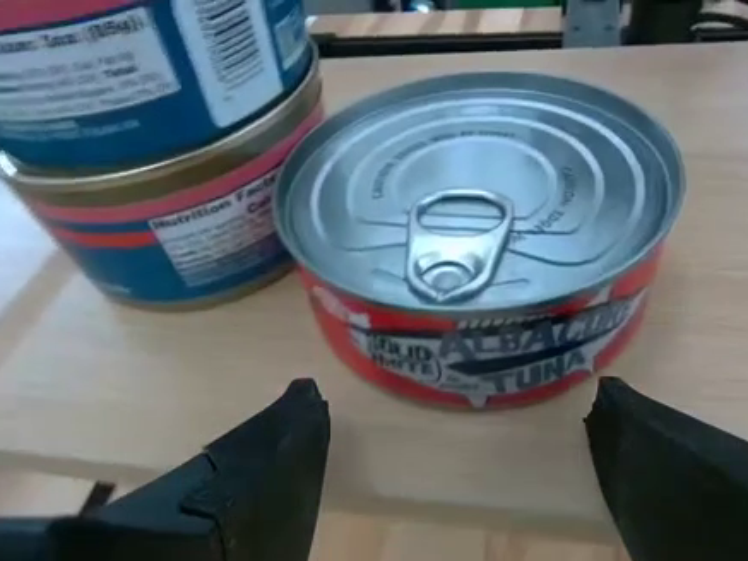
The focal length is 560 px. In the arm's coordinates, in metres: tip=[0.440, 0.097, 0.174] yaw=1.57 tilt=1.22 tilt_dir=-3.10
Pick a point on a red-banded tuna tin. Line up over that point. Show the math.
Red-banded tuna tin: at (481, 257)
Spot straight below the gripper: (456, 410)
Offset right in the image ≈ 0.008 m
Offset up in the image ≈ 0.015 m
Image right, in the arm's axes = (cos(yaw), sin(yaw)) = (cos(1.57), sin(1.57)) = (0.001, 1.000)
Image up, in the arm's axes = (-sin(yaw), cos(yaw)) = (-1.000, 0.001)
Move = offset right × image right + offset up × image up = 0.008 × (0.001, 1.000) + 0.015 × (-1.000, 0.001) = (-0.015, 0.008) m
New position = tip + move = (0.440, 0.097) + (-0.015, 0.008) = (0.425, 0.105) m
Length of the move = √((-0.015)² + 0.008²) = 0.017 m
Already lined up (within 0.02 m)? 0.017 < 0.02, so yes
